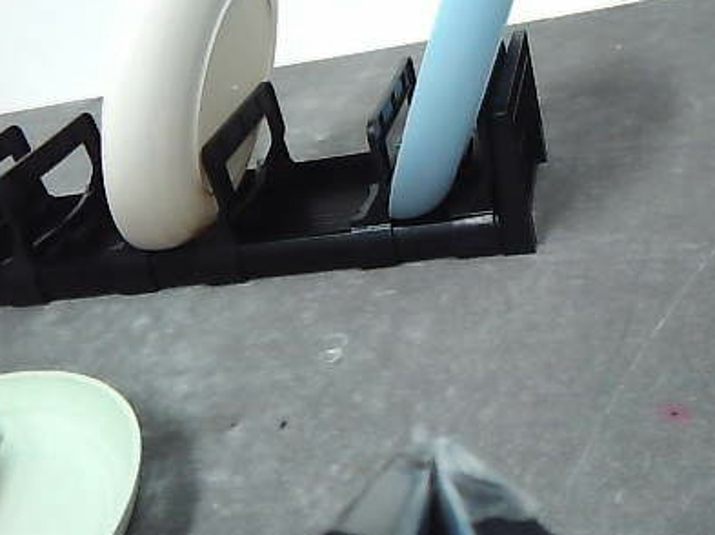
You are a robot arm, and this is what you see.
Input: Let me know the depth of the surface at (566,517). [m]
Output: roughly 0.265 meters
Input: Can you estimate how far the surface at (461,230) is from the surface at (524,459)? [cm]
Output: roughly 15.3 centimeters
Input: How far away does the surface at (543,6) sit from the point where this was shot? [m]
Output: roughly 0.724 meters
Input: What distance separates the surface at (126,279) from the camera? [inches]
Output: roughly 19.1 inches
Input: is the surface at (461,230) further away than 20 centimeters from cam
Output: yes
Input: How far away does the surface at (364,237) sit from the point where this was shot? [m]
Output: roughly 0.435 meters
